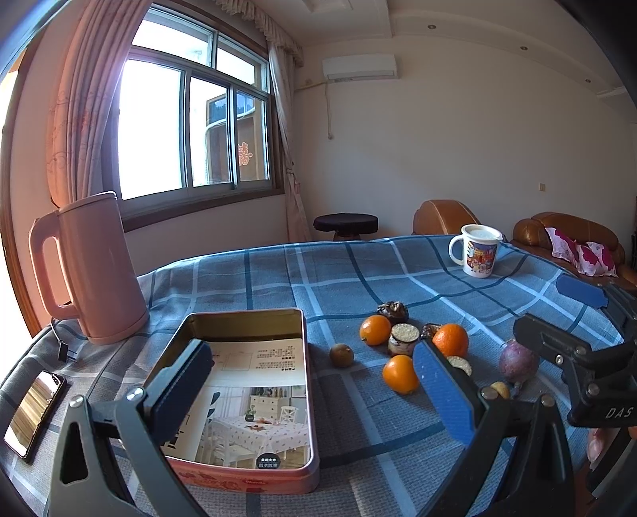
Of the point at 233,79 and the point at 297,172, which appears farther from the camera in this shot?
the point at 297,172

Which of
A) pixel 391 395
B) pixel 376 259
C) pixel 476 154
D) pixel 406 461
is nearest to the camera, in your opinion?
pixel 406 461

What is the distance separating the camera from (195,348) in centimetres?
9.7

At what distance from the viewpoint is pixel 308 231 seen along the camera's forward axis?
260.3 cm

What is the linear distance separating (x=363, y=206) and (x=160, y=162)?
201.0 centimetres

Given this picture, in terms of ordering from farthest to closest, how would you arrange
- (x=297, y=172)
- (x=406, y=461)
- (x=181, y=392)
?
(x=297, y=172) → (x=406, y=461) → (x=181, y=392)

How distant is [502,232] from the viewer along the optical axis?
2.05 metres

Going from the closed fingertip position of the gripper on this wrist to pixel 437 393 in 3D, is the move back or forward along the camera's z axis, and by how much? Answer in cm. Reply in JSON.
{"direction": "back", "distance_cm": 4.9}

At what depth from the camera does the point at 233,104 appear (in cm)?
155.7

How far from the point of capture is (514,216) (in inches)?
76.10

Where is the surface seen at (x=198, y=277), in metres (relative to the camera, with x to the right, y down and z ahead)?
(-0.214, 0.009, 0.429)

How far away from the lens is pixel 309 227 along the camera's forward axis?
2681 mm

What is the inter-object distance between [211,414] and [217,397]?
0.02 metres

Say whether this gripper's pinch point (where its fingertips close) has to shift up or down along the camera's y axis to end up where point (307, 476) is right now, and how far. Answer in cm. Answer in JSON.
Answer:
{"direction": "down", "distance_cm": 8.8}

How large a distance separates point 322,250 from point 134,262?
1004 millimetres

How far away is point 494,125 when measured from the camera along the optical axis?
166.9cm

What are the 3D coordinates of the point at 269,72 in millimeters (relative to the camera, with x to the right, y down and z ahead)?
(-433, -2074, 1868)

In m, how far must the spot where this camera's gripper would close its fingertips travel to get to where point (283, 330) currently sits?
0.18

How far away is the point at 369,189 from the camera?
7.965 feet

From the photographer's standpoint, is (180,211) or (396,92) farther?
(396,92)

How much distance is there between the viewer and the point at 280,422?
185 millimetres

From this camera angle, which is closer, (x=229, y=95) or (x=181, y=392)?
(x=181, y=392)

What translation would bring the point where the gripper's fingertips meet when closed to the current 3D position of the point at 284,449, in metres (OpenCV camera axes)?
(-0.021, 0.108, 0.026)

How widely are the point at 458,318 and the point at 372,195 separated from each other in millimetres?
2346

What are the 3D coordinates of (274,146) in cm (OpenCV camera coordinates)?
(-36.7, -126.2, 219.3)

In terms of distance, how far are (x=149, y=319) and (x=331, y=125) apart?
2610mm

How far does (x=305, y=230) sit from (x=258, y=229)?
64.7 cm
